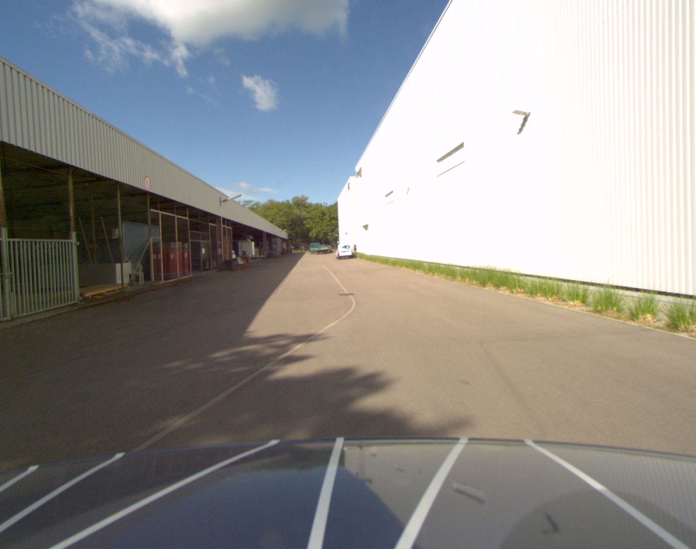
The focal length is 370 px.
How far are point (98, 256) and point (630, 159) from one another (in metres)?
19.5

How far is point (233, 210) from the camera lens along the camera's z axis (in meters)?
29.5

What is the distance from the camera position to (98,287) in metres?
13.4

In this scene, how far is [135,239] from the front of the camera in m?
17.4

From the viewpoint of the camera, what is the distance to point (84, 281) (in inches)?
523

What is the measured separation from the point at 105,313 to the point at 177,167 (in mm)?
9916

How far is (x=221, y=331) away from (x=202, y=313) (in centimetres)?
230

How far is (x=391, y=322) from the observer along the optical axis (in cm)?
834

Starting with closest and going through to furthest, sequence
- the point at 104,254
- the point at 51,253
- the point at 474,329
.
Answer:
the point at 474,329 < the point at 51,253 < the point at 104,254

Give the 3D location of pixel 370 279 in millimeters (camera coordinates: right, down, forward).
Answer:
(1112, 203, 18295)

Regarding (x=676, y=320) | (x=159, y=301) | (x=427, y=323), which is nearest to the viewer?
(x=676, y=320)

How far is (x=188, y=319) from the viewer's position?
353 inches

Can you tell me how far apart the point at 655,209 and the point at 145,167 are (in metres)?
16.1

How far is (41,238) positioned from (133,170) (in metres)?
21.5

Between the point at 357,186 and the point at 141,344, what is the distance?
55.7 m

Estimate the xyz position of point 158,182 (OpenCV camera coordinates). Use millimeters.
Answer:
(-7964, -3884, 15033)

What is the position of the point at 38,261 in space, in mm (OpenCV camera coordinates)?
(-7556, -327, 8787)

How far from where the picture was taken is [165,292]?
14.1 m

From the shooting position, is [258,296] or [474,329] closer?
[474,329]

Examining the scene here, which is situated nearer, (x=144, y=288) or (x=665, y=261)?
(x=665, y=261)

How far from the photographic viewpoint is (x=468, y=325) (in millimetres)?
7584

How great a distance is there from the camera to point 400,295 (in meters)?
12.5

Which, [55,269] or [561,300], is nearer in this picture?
[561,300]
